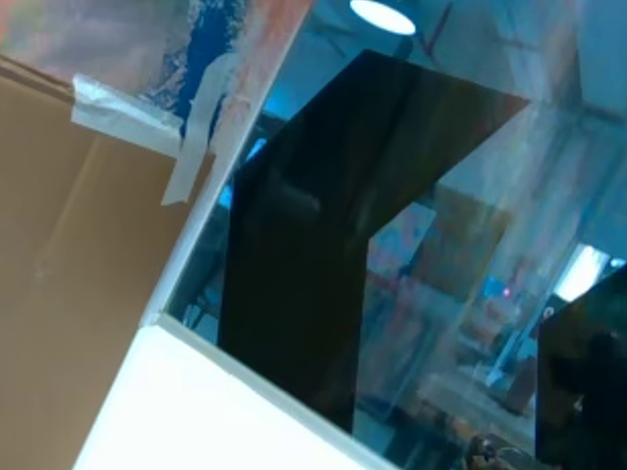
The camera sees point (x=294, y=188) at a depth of 0.843 m.
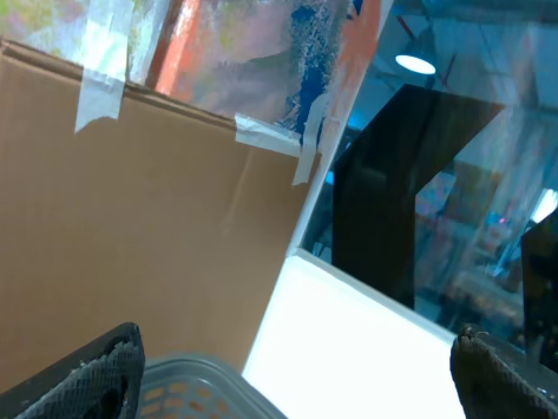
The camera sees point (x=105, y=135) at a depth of 0.473 m.
